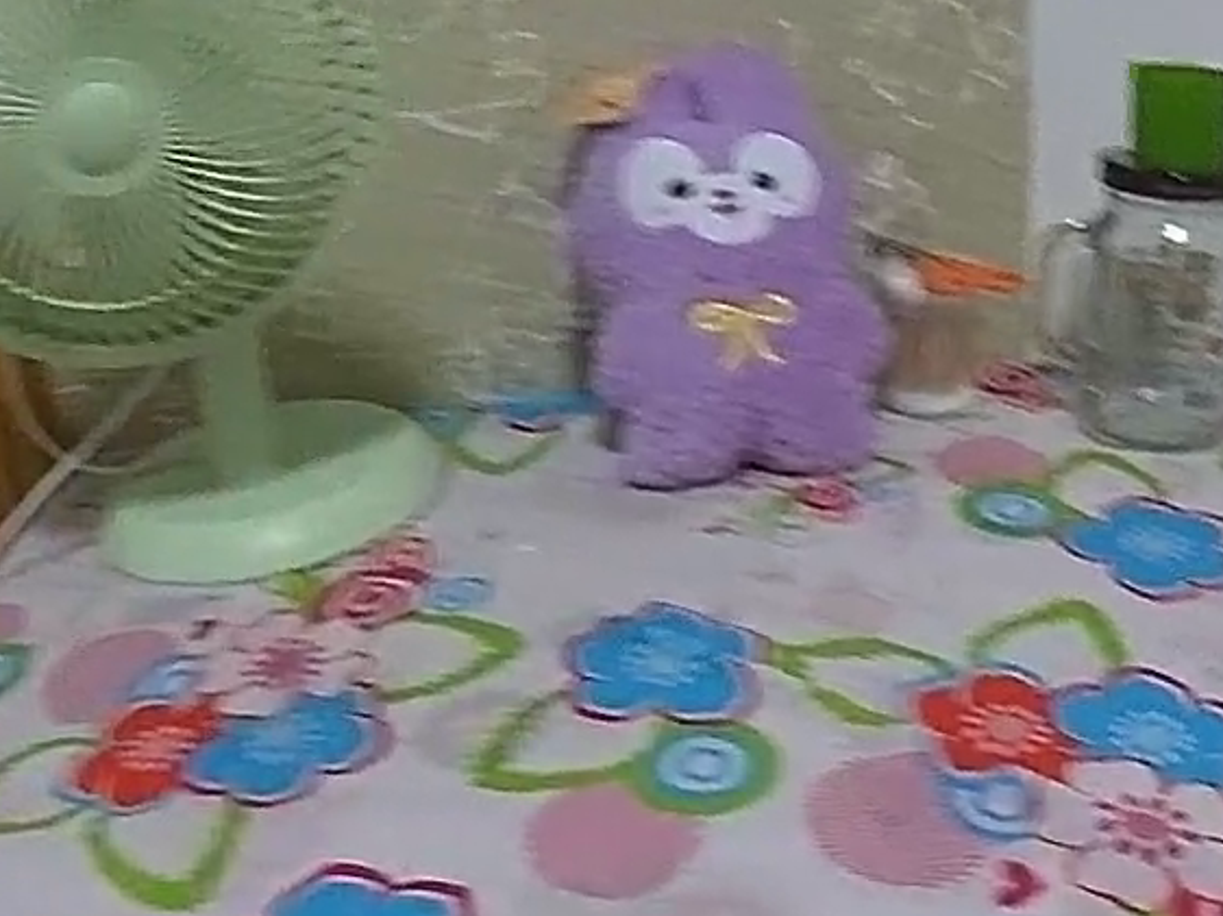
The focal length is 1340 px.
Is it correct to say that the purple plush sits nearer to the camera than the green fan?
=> no
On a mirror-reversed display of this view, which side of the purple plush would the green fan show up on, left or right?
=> right
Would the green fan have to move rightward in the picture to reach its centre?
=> yes
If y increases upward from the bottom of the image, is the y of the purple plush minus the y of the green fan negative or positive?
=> negative
